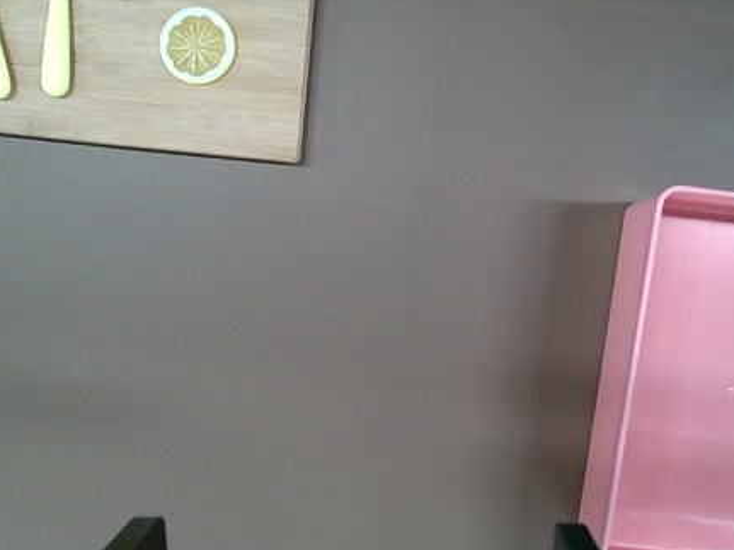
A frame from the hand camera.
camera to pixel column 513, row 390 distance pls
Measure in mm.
554mm.
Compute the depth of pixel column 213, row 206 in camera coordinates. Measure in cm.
55.9cm.
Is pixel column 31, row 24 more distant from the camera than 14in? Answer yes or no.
yes
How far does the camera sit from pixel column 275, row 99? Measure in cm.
It's about 53.5cm away.
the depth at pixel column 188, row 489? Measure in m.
About 0.586m from the camera.
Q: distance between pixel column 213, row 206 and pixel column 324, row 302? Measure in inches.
About 4.8in apart.
